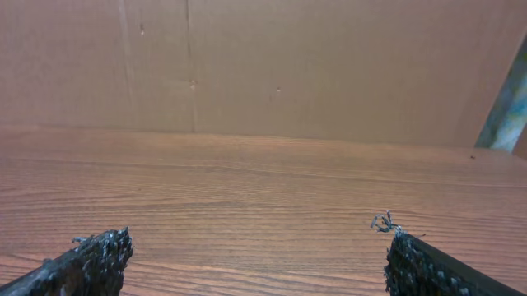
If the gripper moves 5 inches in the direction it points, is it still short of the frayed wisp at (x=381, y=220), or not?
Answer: yes
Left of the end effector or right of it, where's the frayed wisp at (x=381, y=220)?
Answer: right
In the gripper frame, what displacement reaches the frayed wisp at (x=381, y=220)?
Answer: right: 6.7 inches; down: 7.2 inches; forward: 9.1 inches
